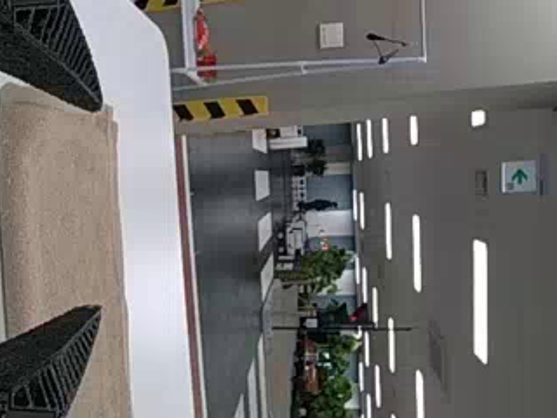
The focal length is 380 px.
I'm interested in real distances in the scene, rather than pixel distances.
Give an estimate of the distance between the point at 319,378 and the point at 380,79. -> 929 cm
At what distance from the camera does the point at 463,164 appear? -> 428 cm
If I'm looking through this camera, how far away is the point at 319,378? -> 978 cm
